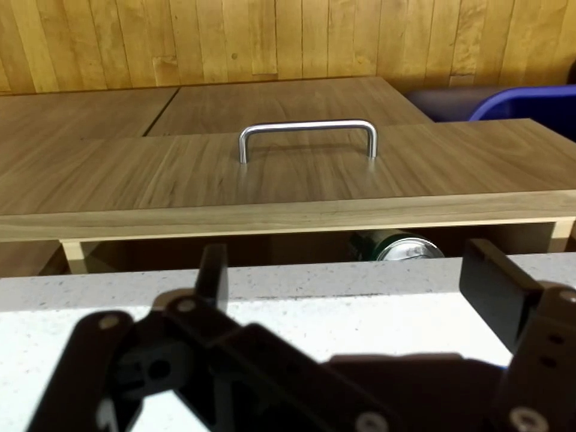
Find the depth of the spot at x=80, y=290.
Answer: 27.2 centimetres
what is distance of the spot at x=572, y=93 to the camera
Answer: 57.8 centimetres
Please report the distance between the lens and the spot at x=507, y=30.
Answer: 99.4 centimetres
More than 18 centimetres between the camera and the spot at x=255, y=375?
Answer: No
